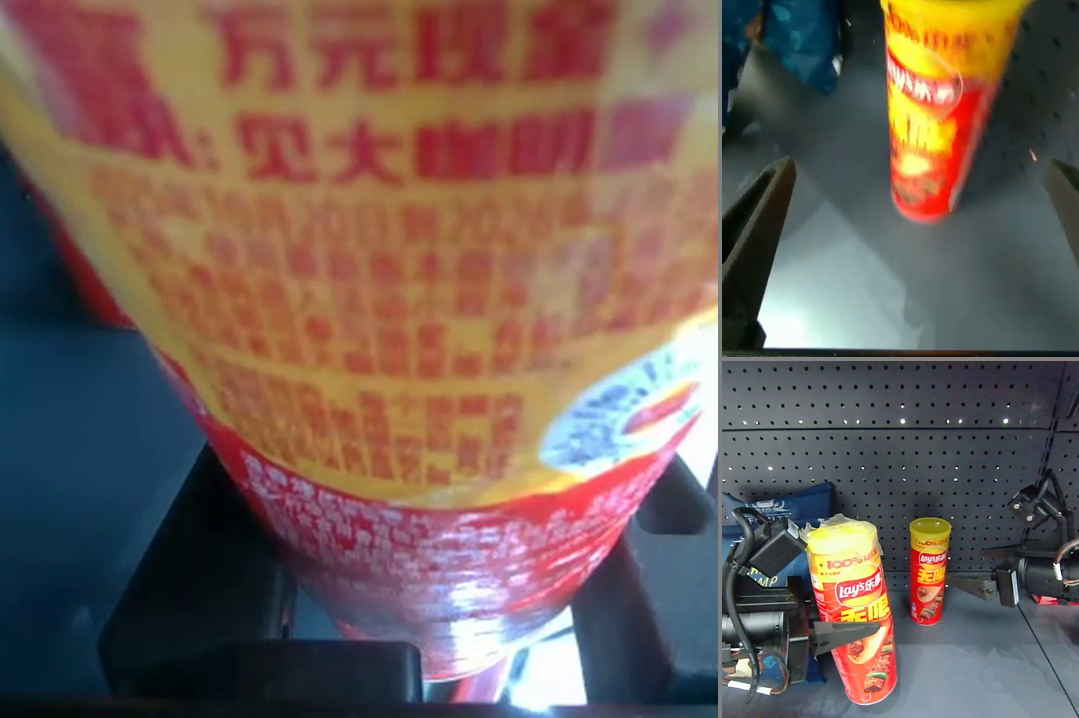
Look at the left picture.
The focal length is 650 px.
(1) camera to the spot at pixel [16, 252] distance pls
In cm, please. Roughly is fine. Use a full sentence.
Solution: The distance between the camera and the spot at pixel [16, 252] comes out to 33 centimetres.
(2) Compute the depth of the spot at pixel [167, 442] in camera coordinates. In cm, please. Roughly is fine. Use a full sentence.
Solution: From the viewpoint of this photo, the spot at pixel [167, 442] is 29 centimetres away.
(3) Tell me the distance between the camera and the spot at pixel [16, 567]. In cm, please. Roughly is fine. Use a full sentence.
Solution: The estimated depth of the spot at pixel [16, 567] from the camera is 26 centimetres.
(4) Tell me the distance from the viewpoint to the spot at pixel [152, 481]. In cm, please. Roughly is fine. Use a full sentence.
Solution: The range from the camera to the spot at pixel [152, 481] is 28 centimetres.
